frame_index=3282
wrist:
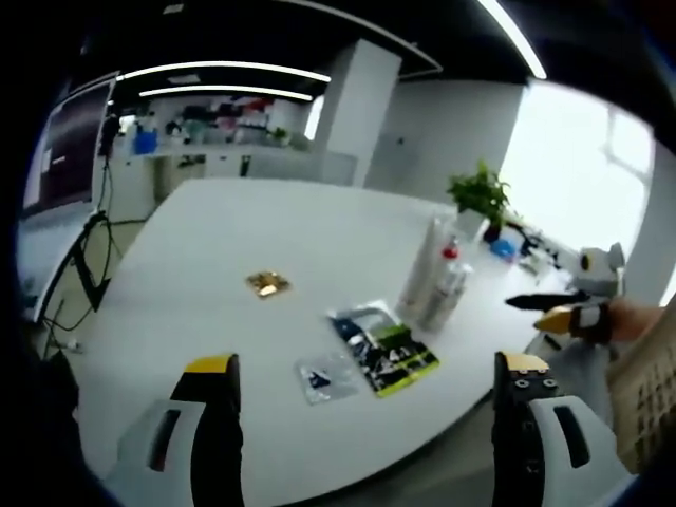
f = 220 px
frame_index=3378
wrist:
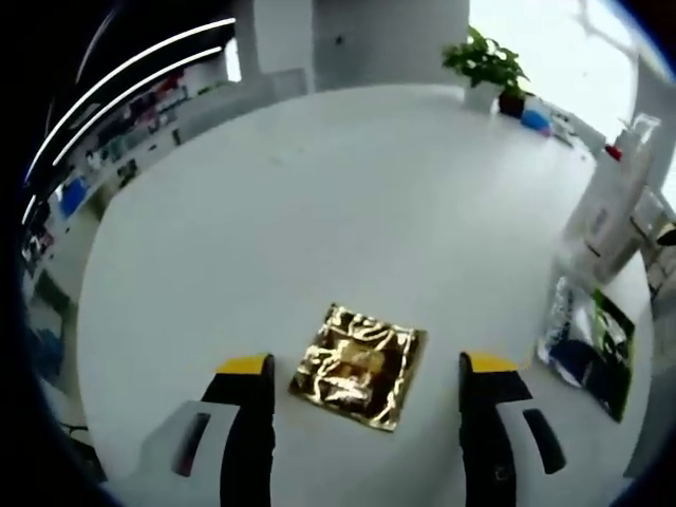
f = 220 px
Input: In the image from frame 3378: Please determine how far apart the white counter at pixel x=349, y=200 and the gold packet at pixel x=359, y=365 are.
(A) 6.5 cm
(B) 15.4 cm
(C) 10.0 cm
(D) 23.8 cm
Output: (B) 15.4 cm
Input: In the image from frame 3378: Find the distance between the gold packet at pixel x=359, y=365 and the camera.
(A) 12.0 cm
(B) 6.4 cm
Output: (A) 12.0 cm
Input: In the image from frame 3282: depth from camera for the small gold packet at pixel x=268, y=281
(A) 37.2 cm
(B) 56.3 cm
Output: (A) 37.2 cm
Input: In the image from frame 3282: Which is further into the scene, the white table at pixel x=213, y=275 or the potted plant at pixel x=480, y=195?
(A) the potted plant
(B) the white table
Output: (A) the potted plant
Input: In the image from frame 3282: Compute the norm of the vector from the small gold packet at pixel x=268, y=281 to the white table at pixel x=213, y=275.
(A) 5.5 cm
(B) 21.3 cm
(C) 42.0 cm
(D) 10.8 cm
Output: (D) 10.8 cm
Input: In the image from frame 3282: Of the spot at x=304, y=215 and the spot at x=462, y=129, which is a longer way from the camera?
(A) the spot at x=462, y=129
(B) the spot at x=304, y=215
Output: (A) the spot at x=462, y=129
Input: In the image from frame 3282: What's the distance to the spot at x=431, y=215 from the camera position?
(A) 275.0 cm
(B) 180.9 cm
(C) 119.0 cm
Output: (C) 119.0 cm
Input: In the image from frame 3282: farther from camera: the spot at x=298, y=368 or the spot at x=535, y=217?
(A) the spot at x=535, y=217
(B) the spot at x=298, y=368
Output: (A) the spot at x=535, y=217
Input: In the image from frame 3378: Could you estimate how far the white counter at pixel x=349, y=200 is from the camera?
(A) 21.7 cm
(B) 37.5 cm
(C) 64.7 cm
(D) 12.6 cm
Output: (A) 21.7 cm
